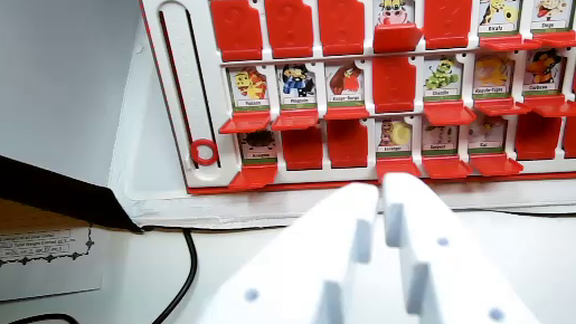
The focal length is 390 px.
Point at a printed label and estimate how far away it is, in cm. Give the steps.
Pixel: (444, 73)
Endpoints: (443, 57), (443, 99)
Apparent span = 99 - 57 = 42 px
Physical span ≈ 2.8 cm
Distance from the camera = focal length · physical span / apparent span = 390 · 2.8 / 42 = 26.0 cm
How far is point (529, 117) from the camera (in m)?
0.261
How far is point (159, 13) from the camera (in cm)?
23.8
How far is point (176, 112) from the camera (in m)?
0.261
